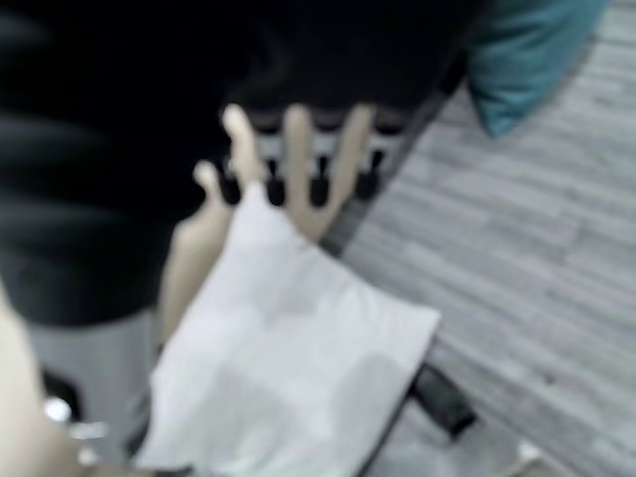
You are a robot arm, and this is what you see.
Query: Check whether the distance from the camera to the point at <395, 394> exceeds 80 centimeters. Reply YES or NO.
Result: NO.
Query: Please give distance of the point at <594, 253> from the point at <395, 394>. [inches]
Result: 16.5 inches.
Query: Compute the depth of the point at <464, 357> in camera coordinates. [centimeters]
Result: 55.0 centimeters.
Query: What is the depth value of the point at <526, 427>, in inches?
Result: 19.2 inches.
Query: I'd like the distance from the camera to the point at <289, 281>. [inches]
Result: 18.9 inches.
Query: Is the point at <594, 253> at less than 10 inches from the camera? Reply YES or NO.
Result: NO.
